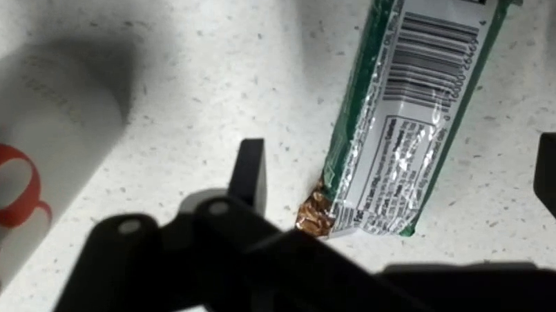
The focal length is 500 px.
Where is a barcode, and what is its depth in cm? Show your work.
Position in the image: (435, 50)
Opposite edges: (421, 105), (442, 20)
Apparent size = sqrt((442 - 421)**2 + (105 - 20)**2) = 88 px
Physical size ~ 3.1 cm
Distance = focal length * physical size / apparent size = 500 * 3.1 / 88 = 17.6 cm
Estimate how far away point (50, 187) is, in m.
0.156
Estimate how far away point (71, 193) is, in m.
0.172
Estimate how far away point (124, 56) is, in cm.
20.4
